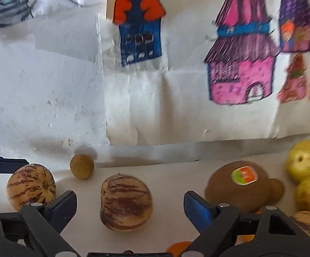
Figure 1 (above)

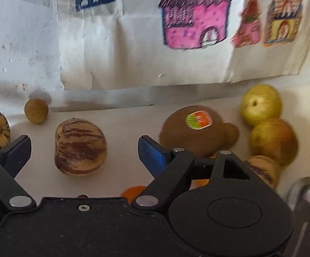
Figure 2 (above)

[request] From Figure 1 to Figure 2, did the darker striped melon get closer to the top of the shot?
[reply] Yes
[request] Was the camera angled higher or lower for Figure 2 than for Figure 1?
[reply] Lower
